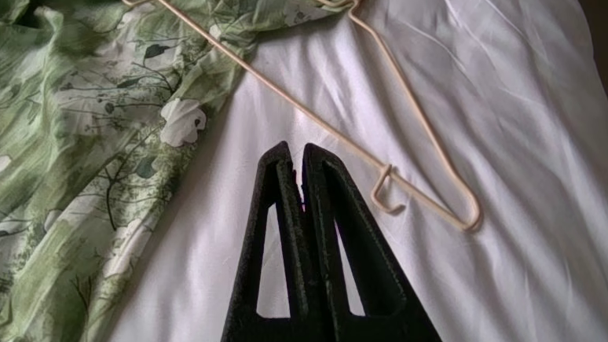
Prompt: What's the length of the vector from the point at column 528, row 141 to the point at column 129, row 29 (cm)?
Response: 35.0 cm

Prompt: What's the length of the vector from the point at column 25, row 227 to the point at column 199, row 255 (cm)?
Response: 13.3 cm

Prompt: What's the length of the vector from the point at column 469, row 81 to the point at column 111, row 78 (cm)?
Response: 29.7 cm

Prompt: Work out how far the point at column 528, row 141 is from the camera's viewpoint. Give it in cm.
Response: 38.8 cm

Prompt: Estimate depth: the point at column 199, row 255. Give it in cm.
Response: 34.0 cm

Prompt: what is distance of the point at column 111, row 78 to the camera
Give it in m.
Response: 0.419 m

